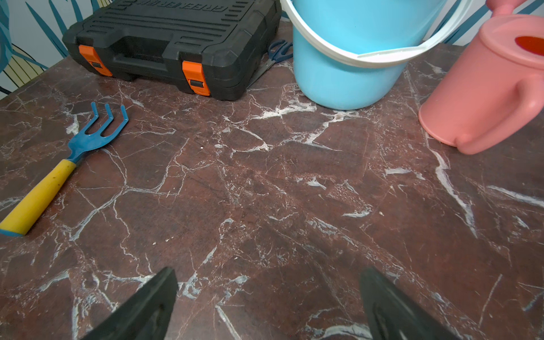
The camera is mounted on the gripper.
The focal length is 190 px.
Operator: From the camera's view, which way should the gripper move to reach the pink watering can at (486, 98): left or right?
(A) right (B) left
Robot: (A) right
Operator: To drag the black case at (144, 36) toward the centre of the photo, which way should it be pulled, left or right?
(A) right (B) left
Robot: (A) right
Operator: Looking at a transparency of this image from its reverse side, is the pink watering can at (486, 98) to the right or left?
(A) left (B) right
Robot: (A) left
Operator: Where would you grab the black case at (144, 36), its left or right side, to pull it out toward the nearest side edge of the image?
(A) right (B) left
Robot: (B) left
